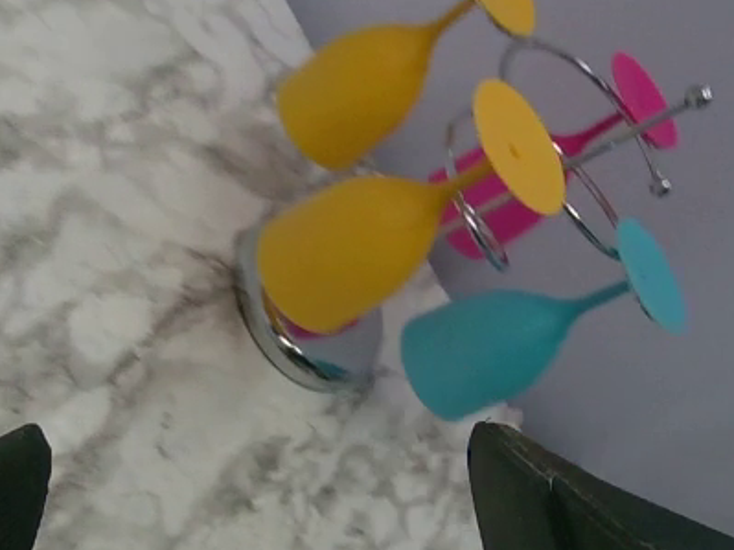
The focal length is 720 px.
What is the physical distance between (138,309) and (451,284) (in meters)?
0.425

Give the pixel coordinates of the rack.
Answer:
[308, 341]

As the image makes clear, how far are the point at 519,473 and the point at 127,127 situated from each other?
46.8cm

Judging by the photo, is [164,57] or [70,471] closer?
[70,471]

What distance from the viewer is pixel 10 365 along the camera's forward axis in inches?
14.86

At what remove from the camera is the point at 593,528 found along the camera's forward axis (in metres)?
0.091

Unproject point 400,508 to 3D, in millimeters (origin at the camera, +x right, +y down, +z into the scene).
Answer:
(27, 187, 566)

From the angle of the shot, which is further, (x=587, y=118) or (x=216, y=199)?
(x=587, y=118)

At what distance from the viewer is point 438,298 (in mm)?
739

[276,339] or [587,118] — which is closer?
[276,339]

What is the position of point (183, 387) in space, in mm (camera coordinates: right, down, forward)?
(-120, 73, 458)

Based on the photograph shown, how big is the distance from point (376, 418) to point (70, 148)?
312mm

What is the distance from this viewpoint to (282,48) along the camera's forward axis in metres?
0.715

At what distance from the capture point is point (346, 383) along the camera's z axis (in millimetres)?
564

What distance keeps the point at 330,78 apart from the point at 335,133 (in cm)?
3.6

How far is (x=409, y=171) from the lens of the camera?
2.639 feet

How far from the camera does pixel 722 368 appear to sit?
694 millimetres

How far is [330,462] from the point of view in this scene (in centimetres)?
52.9
